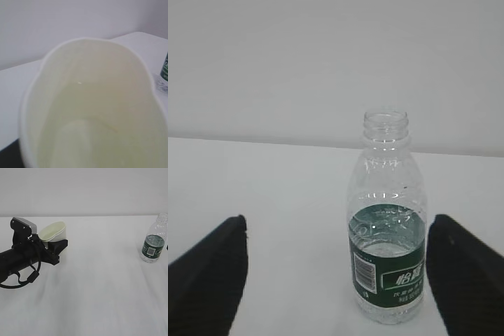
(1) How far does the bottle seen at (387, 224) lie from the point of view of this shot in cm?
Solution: 24.3 centimetres
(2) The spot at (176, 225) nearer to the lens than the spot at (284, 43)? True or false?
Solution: True
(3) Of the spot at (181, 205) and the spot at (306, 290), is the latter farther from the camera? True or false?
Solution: False
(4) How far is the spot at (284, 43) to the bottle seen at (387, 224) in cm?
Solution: 35.8 centimetres
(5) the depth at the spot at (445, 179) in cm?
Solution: 46.4 centimetres
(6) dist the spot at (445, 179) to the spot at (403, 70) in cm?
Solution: 16.4 centimetres
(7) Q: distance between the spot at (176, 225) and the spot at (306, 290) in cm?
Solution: 19.3 centimetres
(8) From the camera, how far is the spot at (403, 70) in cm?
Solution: 48.5 centimetres
